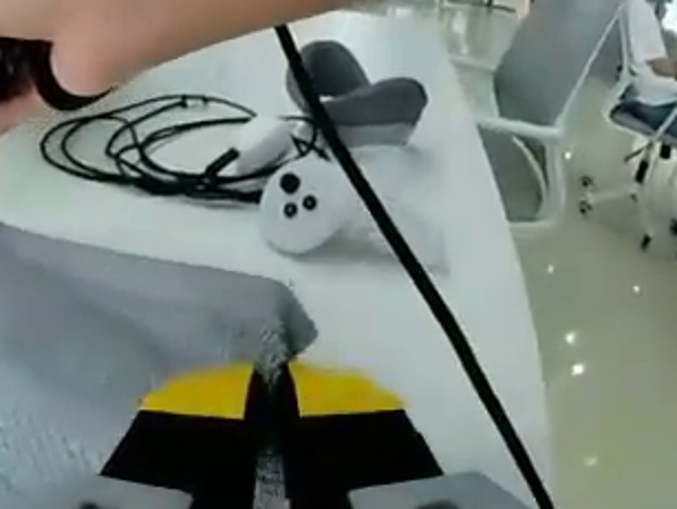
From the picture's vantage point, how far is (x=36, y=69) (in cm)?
14.4

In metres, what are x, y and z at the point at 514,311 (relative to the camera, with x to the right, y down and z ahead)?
(0.119, 0.043, 0.301)

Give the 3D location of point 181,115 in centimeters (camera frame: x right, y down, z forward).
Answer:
(-18.2, -15.8, 50.5)

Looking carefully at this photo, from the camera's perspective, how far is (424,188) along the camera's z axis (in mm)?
425

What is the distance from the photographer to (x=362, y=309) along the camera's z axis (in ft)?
0.954

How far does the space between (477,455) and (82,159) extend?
1.334 ft

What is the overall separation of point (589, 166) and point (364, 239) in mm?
2673

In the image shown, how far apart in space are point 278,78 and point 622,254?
6.085 feet

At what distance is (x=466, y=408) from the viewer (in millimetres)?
236

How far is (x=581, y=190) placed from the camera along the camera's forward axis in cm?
226.4

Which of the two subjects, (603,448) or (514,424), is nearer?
(514,424)

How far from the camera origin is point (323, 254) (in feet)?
1.088

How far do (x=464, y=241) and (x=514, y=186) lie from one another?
2.627 feet

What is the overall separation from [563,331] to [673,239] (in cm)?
109.7

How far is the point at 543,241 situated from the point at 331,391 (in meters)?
2.001

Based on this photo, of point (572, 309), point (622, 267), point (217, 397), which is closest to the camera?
point (217, 397)

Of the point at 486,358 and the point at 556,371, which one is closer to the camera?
the point at 486,358

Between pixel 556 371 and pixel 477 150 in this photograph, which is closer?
pixel 477 150

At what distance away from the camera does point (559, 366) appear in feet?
4.475

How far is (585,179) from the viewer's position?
2.366 m

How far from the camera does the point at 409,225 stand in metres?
0.325

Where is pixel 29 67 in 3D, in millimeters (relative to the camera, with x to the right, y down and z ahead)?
(-123, -69, 146)

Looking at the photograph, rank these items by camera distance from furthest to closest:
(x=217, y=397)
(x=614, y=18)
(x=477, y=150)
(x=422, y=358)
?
(x=614, y=18) → (x=477, y=150) → (x=422, y=358) → (x=217, y=397)
